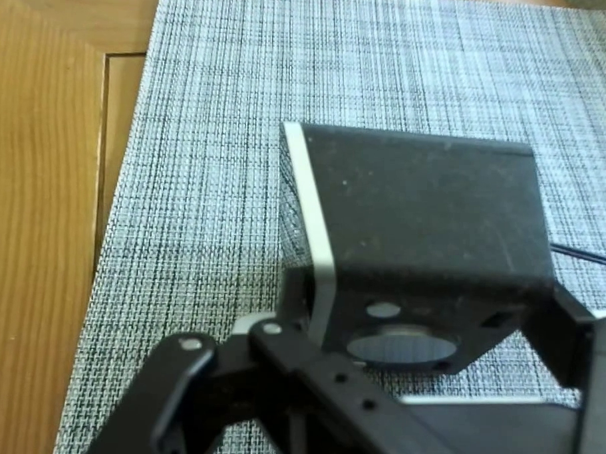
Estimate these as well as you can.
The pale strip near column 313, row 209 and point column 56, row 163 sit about eighteen centimetres from each other.
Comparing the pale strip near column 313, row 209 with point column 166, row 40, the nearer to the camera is the pale strip near column 313, row 209.
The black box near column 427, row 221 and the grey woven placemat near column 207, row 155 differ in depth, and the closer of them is the black box.
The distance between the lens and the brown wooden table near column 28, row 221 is twenty-four centimetres.
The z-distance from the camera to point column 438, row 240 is fourteen centimetres.
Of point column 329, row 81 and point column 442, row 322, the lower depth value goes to point column 442, row 322.
